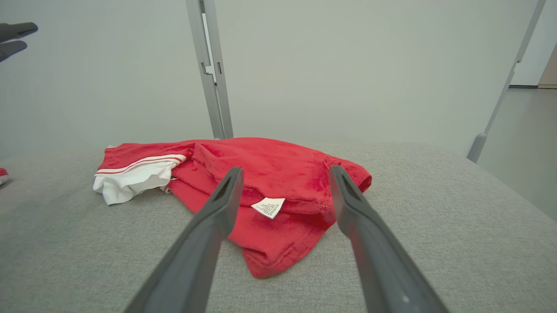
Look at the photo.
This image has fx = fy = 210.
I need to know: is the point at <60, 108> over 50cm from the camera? yes
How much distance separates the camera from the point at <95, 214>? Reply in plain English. It's about 28.0cm away.
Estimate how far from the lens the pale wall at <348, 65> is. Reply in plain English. 68.7cm.
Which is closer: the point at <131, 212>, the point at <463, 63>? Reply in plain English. The point at <131, 212>.
